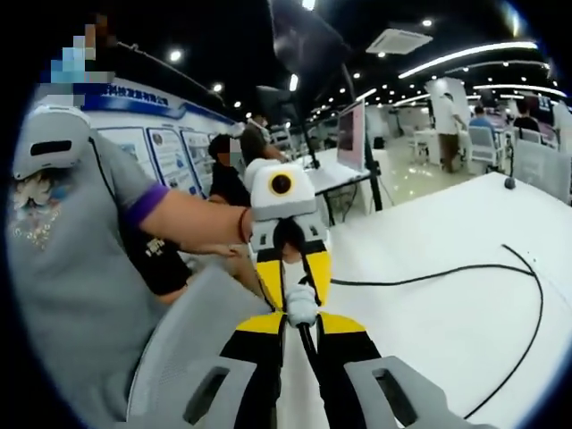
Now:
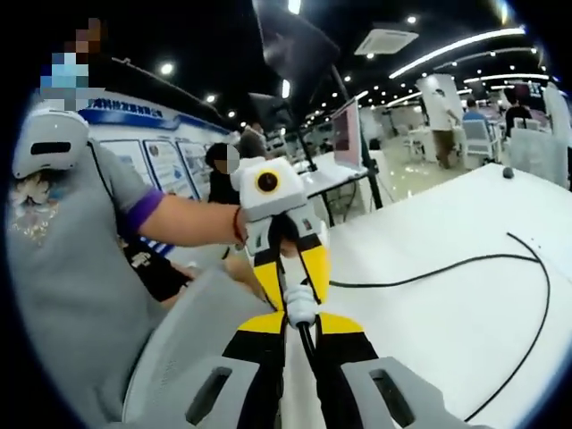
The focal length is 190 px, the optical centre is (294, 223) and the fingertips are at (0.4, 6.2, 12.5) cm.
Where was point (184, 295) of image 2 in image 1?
[185, 293]
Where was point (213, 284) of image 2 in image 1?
[213, 282]
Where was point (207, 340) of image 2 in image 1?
[206, 338]
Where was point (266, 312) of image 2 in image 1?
[265, 311]
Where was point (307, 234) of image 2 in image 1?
[313, 239]
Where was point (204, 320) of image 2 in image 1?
[203, 318]
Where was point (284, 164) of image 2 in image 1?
[298, 169]
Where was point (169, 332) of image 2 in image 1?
[170, 330]
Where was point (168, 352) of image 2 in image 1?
[169, 351]
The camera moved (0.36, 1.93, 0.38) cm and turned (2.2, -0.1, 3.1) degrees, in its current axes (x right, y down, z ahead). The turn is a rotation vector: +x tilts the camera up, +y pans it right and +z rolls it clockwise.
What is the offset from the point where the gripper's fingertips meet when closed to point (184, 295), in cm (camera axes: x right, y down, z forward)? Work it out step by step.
Match in image 1: (185, 293)
Lens distortion: too large to triangulate
Estimated depth ≈ 24.9 cm
Right of the camera ≈ -17.4 cm
Down from the camera ≈ 11.5 cm
From the fingertips = (right, down, depth) − fingertips = (-17.4, 11.5, 24.9) − (0.4, 6.2, 12.5) = (-17.8, 5.3, 12.4) cm
Would the fingertips close on that exact spot? no
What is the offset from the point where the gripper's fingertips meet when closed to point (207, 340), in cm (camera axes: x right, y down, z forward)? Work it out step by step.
Match in image 1: (206, 338)
Lens distortion: too large to triangulate
Estimated depth ≈ 21.8 cm
Right of the camera ≈ -12.6 cm
Down from the camera ≈ 17.1 cm
From the fingertips = (right, down, depth) − fingertips = (-12.6, 17.1, 21.8) − (0.4, 6.2, 12.5) = (-13.0, 10.9, 9.3) cm
Would the fingertips close on that exact spot? no
